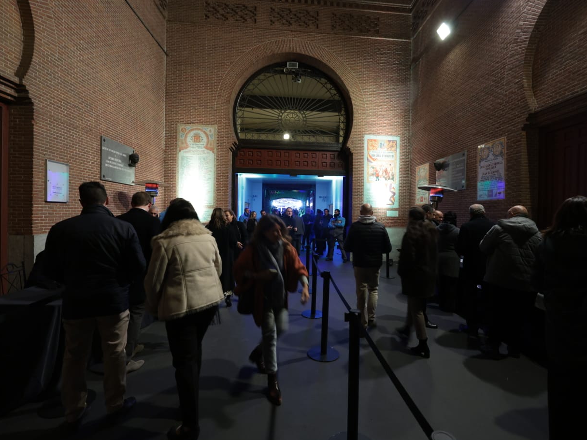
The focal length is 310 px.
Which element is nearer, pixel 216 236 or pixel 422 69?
pixel 216 236

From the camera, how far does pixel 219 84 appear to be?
10.1m

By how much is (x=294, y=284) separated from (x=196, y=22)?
10.4m

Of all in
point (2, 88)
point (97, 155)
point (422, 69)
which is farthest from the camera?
point (422, 69)

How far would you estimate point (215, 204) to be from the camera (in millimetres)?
10290

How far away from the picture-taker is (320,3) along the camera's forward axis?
10.2 m

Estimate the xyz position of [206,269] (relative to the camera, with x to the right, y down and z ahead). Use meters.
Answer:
(-0.65, 0.37, 2.44)

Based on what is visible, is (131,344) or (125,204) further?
(125,204)

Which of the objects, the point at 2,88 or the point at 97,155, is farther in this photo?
the point at 97,155

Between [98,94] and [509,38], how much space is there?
833 cm

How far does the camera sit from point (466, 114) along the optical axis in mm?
7286

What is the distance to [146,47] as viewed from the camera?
8717mm

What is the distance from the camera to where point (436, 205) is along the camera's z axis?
23.8ft

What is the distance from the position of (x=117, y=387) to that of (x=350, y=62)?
10675 millimetres

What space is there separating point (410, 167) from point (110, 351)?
9851 millimetres

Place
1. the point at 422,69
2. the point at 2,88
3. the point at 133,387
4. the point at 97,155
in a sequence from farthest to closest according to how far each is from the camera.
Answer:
the point at 422,69 > the point at 97,155 > the point at 2,88 > the point at 133,387

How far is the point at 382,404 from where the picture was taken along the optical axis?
2740 millimetres

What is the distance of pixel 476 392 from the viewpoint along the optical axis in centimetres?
289

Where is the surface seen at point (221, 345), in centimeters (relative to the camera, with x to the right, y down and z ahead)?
(-88, 156, 400)

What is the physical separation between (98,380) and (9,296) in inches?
44.9

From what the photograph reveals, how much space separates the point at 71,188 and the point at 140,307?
12.0ft

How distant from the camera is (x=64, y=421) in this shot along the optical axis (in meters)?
2.60

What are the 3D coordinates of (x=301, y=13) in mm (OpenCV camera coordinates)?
(286, -6784, 10224)
